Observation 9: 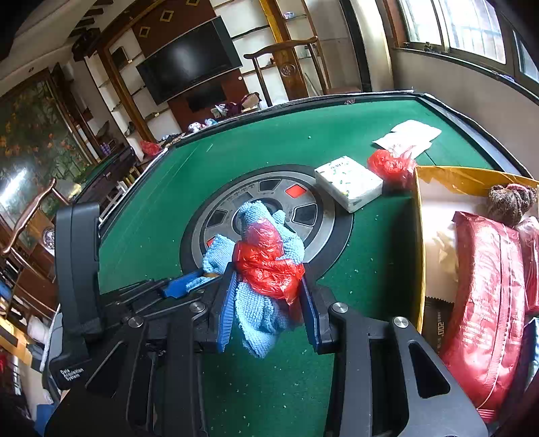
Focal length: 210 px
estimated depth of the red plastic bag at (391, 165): 207 millimeters
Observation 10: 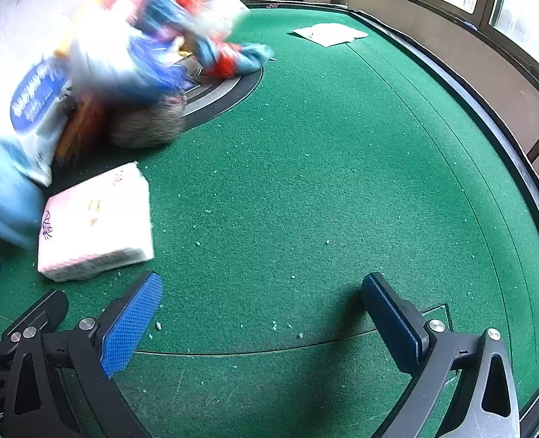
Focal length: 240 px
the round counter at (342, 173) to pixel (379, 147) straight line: 49 millimeters
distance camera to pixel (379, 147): 173 millimeters
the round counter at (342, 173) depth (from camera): 157 millimeters
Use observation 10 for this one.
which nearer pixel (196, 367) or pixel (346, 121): Pixel (196, 367)
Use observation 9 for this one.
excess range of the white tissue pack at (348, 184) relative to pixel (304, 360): 81 millimeters
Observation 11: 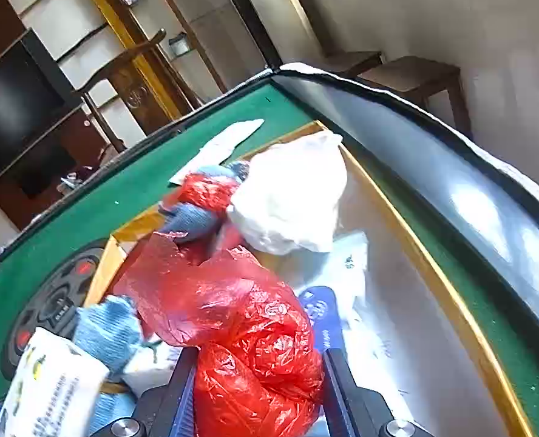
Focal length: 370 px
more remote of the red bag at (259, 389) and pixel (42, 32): Pixel (42, 32)
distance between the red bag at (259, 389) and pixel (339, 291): 102 millimeters
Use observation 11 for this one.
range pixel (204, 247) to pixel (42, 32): 2857 millimeters
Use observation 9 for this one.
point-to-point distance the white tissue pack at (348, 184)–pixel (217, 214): 173 millimeters
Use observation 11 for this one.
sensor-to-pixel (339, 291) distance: 194 millimeters
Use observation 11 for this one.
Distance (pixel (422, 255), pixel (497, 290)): 57 millimeters
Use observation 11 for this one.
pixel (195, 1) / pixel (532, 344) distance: 2707 millimeters
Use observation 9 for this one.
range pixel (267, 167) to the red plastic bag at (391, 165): 189 millimeters
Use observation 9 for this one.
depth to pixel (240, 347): 157 millimeters
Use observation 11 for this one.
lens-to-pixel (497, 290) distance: 182 millimeters
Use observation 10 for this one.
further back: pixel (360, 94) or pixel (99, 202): Pixel (360, 94)
